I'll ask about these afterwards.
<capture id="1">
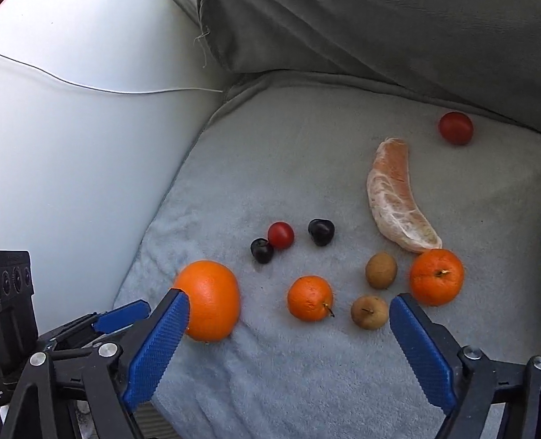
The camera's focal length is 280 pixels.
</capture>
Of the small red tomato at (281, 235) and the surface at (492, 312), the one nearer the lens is the surface at (492, 312).
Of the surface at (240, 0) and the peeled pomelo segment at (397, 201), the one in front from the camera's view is the peeled pomelo segment at (397, 201).
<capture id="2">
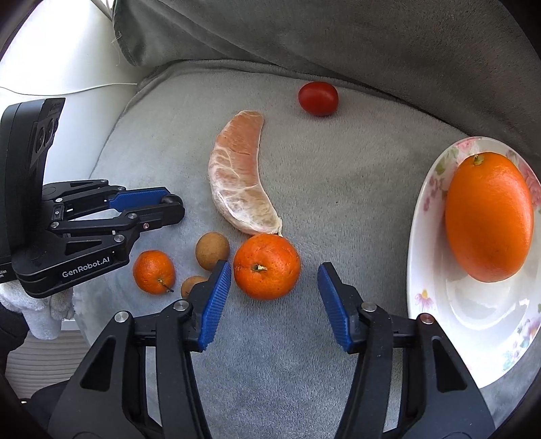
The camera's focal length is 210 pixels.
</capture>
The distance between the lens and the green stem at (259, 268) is 10.9 centimeters.
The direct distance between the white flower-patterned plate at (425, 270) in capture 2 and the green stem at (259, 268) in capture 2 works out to 9.5 centimeters.
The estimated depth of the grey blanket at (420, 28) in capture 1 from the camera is 15.4 centimeters.
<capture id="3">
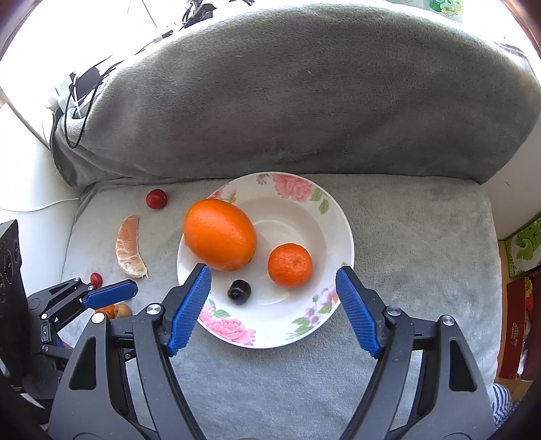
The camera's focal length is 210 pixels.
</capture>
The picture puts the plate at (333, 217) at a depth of 19.2 centimeters.
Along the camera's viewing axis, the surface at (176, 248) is 24.9 centimeters out.
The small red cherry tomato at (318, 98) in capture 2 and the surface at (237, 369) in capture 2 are 21.4 centimeters apart.
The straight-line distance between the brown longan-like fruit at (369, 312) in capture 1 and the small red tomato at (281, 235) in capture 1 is 10.6 centimeters.
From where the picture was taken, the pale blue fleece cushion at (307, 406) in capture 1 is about 18.4 centimeters away.
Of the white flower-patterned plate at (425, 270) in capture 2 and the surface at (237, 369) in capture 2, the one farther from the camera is the surface at (237, 369) in capture 2.
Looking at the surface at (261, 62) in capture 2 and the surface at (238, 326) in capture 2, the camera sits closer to the surface at (238, 326) in capture 2.
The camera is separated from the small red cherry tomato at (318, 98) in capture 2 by 14.1 centimeters.
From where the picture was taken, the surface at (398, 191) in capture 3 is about 21.2 centimeters away.
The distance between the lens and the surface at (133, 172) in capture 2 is 21.4 centimeters.
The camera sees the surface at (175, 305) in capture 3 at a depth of 7.5 centimeters.
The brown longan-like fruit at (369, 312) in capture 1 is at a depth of 17.4 centimeters.
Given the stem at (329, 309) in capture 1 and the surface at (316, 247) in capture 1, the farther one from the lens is the surface at (316, 247) in capture 1.
